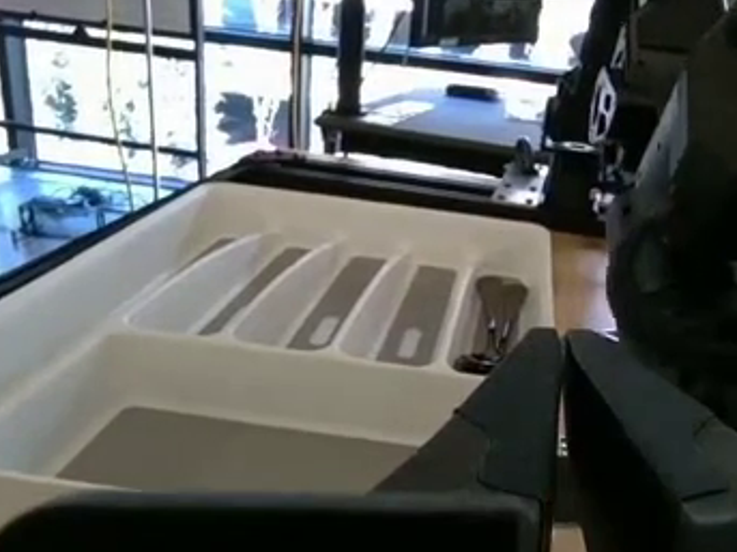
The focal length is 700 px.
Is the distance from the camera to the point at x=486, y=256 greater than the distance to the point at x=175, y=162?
nope
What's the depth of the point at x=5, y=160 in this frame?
12.1 feet
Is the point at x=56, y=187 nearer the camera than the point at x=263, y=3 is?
nope
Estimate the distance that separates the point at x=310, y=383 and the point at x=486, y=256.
0.9 feet
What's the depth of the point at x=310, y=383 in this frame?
1.3 feet
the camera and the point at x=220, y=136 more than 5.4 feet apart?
yep
